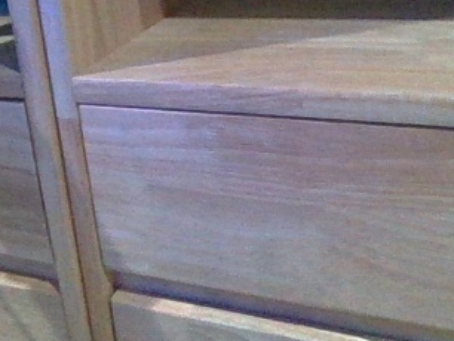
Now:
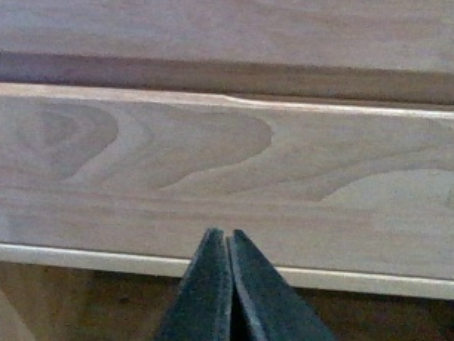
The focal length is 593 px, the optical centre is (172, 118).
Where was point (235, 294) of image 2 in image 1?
on the gripper
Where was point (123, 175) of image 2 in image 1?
out of view
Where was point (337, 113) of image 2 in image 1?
out of view
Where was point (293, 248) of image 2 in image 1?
out of view
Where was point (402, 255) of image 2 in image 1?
out of view
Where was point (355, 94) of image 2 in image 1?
out of view
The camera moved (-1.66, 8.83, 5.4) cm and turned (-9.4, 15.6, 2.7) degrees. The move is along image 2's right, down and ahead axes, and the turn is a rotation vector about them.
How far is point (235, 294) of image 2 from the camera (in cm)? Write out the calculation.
Same point in image 1: it moves with the camera, so can't triangulate
Estimated depth ≈ 8.2 cm
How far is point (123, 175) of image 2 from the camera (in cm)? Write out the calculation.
Same point in image 1: out of view, so can't triangulate
Estimated depth ≈ 40.0 cm
